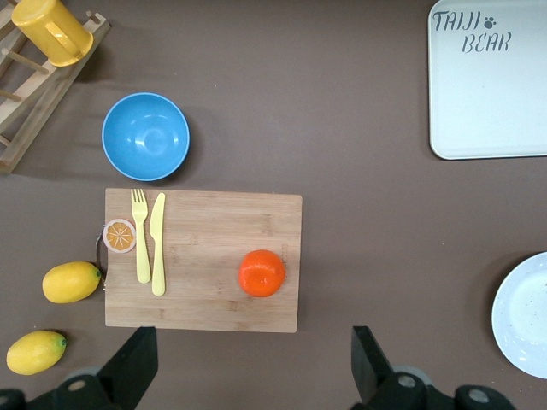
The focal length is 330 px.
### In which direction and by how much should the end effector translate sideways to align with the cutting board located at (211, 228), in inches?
left by 3.9 inches

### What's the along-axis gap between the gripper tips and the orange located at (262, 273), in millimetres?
~331 millimetres

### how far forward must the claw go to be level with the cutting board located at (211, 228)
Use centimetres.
~39.4 centimetres

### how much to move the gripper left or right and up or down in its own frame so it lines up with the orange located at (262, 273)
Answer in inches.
left by 0.4 inches / down by 2.6 inches

